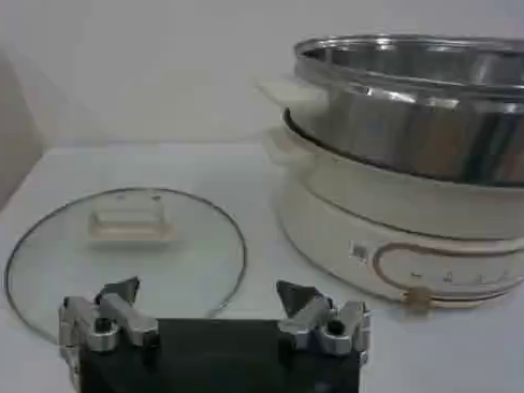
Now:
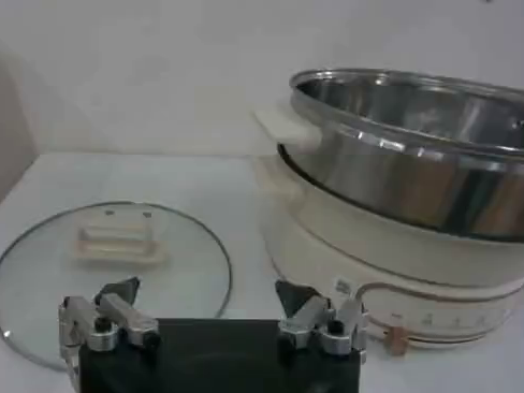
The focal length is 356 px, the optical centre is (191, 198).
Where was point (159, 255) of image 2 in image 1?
[171, 234]
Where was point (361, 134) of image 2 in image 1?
[370, 91]
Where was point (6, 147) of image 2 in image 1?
[13, 145]
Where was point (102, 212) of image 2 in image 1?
[112, 198]
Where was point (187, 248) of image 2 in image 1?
[199, 228]
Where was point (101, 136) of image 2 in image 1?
[106, 127]
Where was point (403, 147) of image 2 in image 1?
[414, 98]
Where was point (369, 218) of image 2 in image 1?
[383, 176]
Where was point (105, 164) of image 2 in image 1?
[112, 154]
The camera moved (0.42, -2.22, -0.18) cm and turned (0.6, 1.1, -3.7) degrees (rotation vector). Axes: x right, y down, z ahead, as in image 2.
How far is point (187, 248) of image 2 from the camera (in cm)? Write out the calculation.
Match in image 1: (199, 228)
Lens distortion: small
With the camera's turn undone = (199, 228) rotated by (-0.6, -1.1, 3.7) degrees = (190, 232)
Disparity in y = 232 − 248 = -16 px
Pixels from centre = 232 − 198 = 34 px
Depth = (focal length × move down − pixels from centre × move ahead) ÷ disparity = (356 × (-2.22) − 34 × (-0.18)) ÷ (-16) = (-790.32 − (-6.12)) ÷ (-16) = -784.2 ÷ (-16) = 49.0 cm
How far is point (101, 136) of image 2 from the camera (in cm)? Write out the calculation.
Match in image 1: (106, 127)
Lens distortion: small
With the camera's turn undone = (106, 127) rotated by (-0.6, -1.1, 3.7) degrees = (104, 125)
Disparity in y = 125 − 136 = -11 px
Pixels from centre = 125 − 198 = -73 px
Depth = (focal length × move down − pixels from centre × move ahead) ÷ disparity = (356 × (-2.22) − (-73) × (-0.18)) ÷ (-11) = (-790.32 − 13.14) ÷ (-11) = -803.46 ÷ (-11) = 73.0 cm
